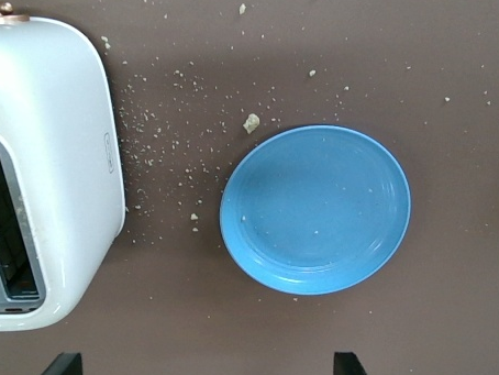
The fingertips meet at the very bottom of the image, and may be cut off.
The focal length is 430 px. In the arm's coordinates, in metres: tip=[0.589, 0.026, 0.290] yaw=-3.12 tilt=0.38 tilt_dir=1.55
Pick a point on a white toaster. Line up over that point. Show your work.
White toaster: at (46, 119)
Going straight down, the gripper lands at: (229, 130)
Gap right in the picture ≈ -0.114 m
Gap up in the picture ≈ 0.055 m
Picture right, in the arm's axes = (cos(yaw), sin(yaw)) = (cos(-3.12), sin(-3.12)) = (-1.000, -0.022)
Picture up, in the arm's axes = (-sin(yaw), cos(yaw)) = (0.022, -1.000)
Move = gap right × picture right + gap up × picture up = -0.114 × (-1.000, -0.022) + 0.055 × (0.022, -1.000) = (0.115, -0.052) m
New position = tip + move = (0.589, 0.026) + (0.115, -0.052) = (0.704, -0.026) m
Distance to move = √(0.115² + (-0.052)²) = 0.126 m
Lined up to begin with (within 0.02 m)? 0.126 ≥ 0.02, so no
